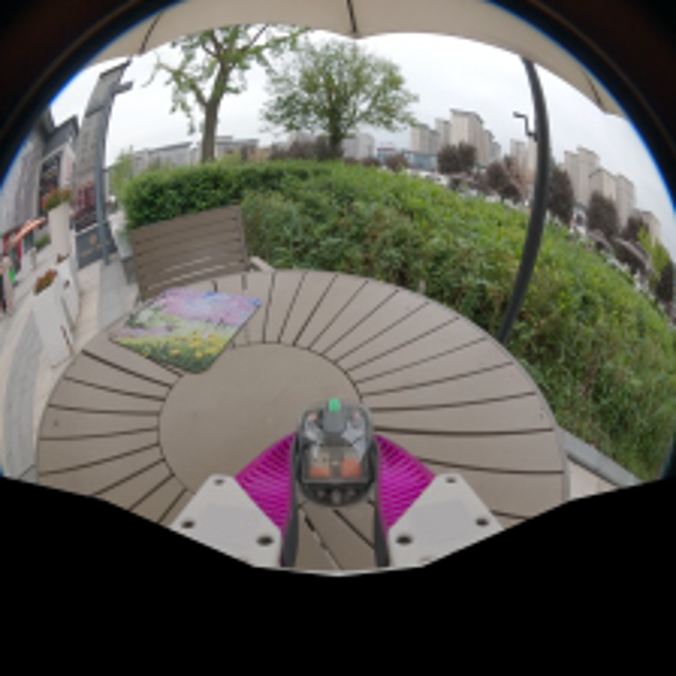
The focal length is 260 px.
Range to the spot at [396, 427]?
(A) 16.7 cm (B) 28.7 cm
(B)
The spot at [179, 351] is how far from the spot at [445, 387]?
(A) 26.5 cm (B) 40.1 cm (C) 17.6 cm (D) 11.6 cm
(B)
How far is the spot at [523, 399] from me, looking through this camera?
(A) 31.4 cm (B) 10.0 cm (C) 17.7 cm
(A)
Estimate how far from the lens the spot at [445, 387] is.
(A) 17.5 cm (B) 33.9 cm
(B)
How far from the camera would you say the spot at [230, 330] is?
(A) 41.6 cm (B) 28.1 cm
(A)
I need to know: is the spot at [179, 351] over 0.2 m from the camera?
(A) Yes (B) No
(A)
